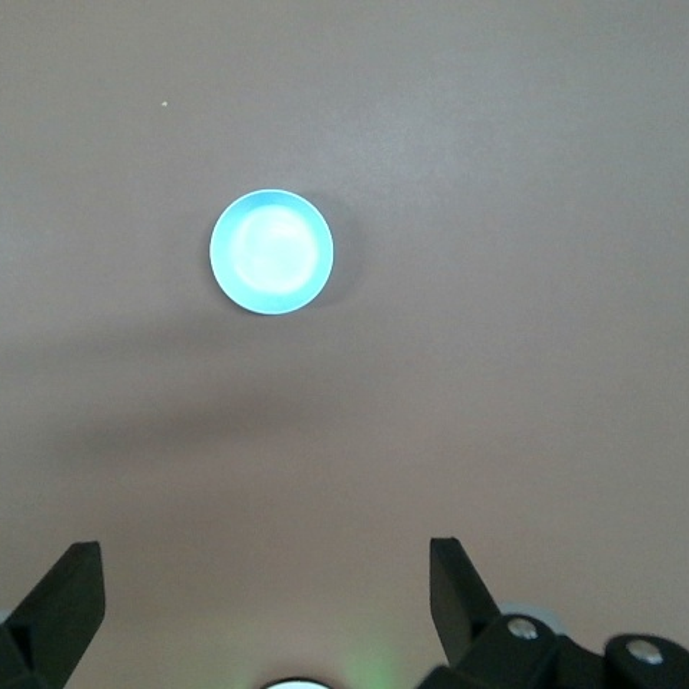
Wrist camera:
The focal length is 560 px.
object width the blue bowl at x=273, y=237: 4.9 in
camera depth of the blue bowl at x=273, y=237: 22.6 in
